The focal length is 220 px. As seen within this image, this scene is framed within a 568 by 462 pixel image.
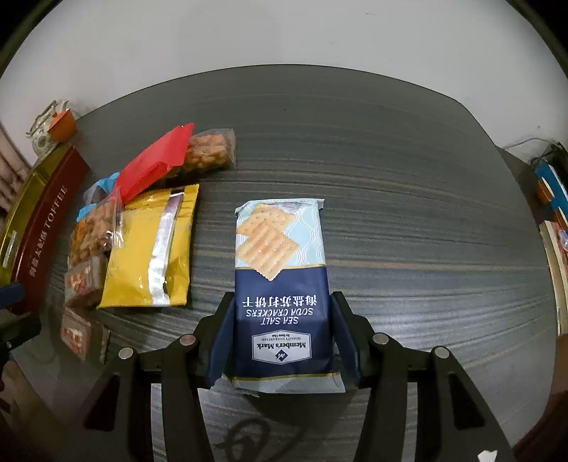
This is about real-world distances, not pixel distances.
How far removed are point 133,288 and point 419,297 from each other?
0.19 metres

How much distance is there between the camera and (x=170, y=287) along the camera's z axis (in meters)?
0.12

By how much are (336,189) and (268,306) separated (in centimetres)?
10.9

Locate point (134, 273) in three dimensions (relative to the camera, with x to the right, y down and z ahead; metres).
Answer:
(-0.096, 0.021, 0.117)

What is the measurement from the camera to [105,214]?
130mm

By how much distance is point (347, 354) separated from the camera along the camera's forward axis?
79 mm

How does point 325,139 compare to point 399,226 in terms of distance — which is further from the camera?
point 325,139

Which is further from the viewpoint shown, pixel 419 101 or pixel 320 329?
pixel 419 101

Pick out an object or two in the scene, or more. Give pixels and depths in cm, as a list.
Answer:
- cracker packet (280, 284): 11.7 cm

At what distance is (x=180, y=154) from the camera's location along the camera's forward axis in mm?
147

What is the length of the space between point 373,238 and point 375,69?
1.222 feet

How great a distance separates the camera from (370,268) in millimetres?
140

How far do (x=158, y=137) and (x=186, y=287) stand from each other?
0.21 metres

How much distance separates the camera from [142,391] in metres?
0.05

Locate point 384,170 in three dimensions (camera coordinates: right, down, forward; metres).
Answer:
(0.093, -0.065, 0.181)

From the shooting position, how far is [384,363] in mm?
62

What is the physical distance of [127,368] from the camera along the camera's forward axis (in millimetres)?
53

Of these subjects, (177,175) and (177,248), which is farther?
(177,175)
